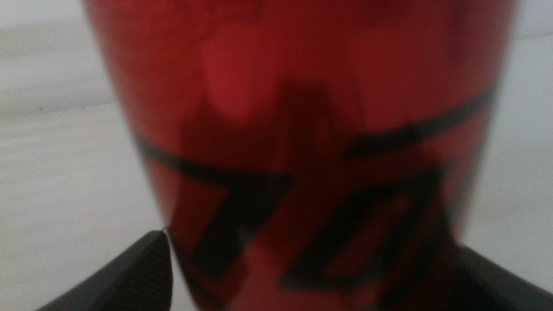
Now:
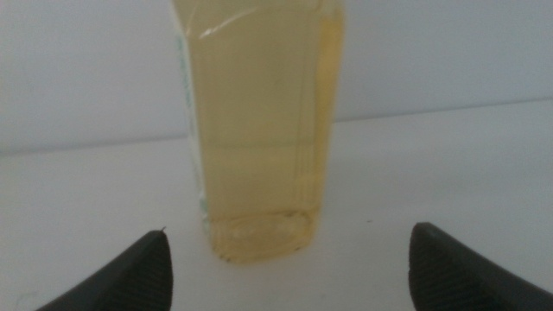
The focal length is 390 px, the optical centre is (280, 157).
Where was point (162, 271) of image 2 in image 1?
on the gripper
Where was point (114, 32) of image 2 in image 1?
out of view
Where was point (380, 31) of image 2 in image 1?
out of view
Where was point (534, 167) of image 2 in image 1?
out of view
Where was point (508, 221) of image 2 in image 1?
out of view
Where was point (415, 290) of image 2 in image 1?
on the gripper
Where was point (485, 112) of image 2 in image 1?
out of view
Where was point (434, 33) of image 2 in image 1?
out of view
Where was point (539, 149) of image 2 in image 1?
out of view
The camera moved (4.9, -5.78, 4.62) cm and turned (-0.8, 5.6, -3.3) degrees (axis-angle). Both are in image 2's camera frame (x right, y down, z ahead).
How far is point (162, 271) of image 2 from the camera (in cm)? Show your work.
In image 1: it moves with the camera, so can't triangulate
Depth by eye: about 10.9 cm
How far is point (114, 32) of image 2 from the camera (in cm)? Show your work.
In image 1: out of view, so can't triangulate
Depth by eye: about 23.6 cm
